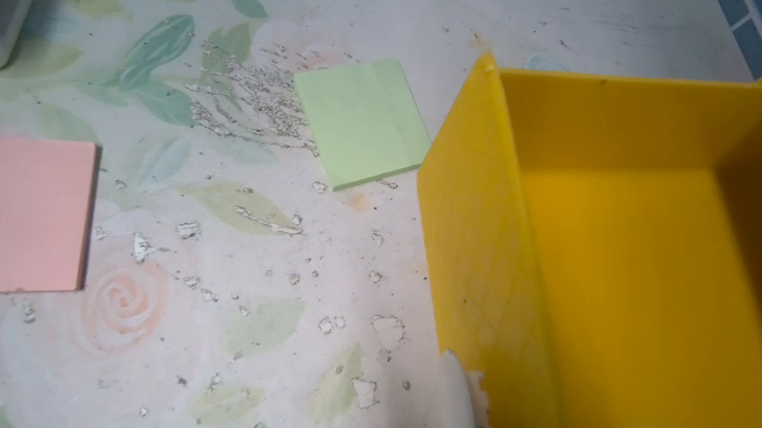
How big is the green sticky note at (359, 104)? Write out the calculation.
Physical span ≈ 8.4 cm
Opposite edges: (345, 64), (385, 176)
Span in pixels = √((385 − 345)² + (176 − 64)²) = 119 px
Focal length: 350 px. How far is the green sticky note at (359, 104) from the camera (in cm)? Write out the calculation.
Depth = focal length × physical span ÷ span in pixels = 350 × 8.4 ÷ 119 = 24.7 cm
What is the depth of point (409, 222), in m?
0.235
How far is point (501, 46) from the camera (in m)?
0.298
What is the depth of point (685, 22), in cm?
38.4
